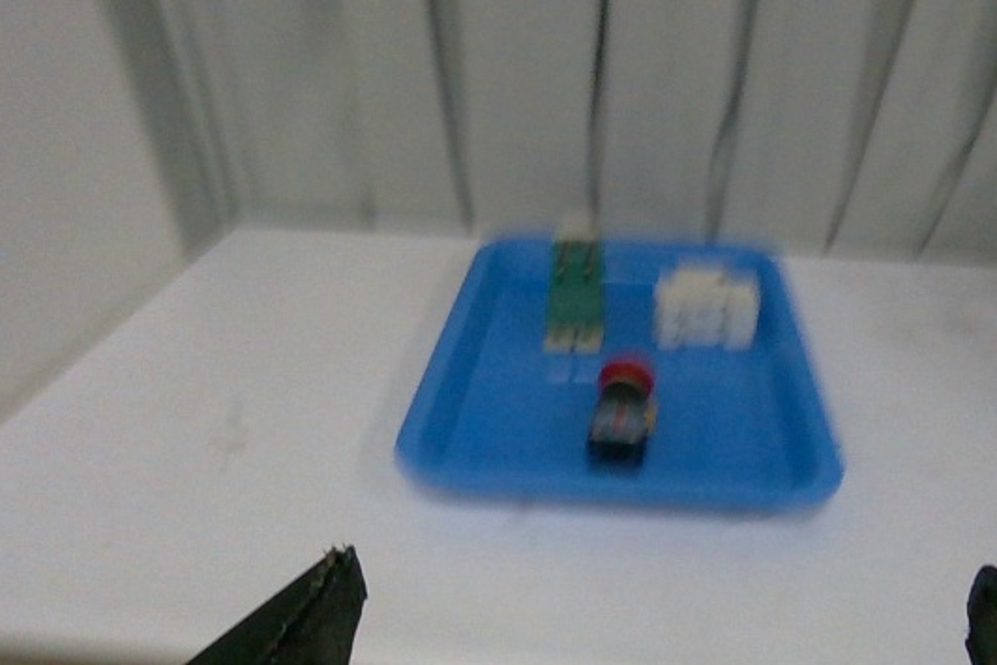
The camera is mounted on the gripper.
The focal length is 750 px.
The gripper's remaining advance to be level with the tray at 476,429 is 13.5 inches.
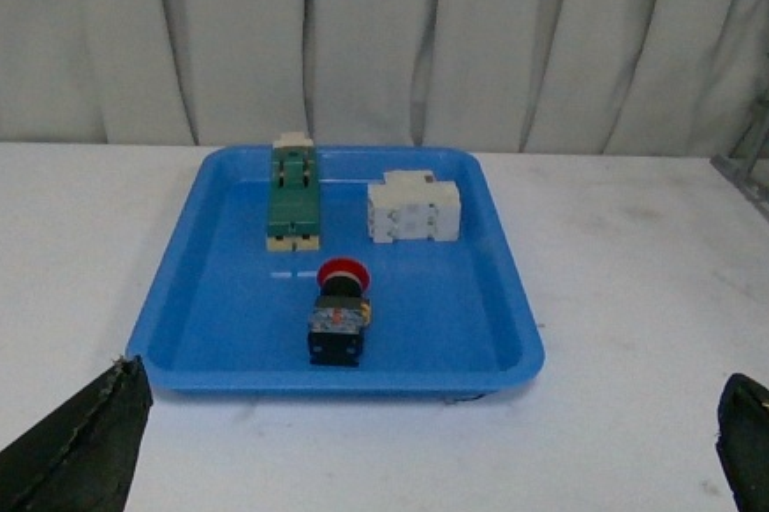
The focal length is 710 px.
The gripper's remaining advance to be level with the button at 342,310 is 11.9 inches.
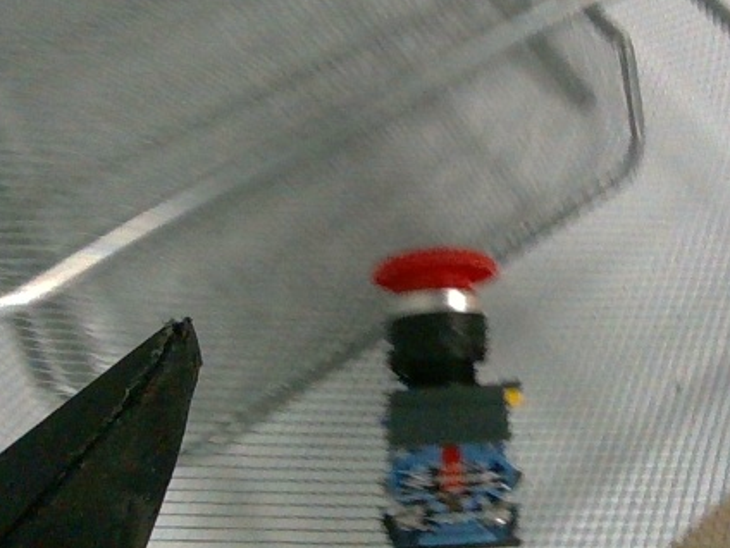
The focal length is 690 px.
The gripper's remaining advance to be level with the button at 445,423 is 1.7 inches.
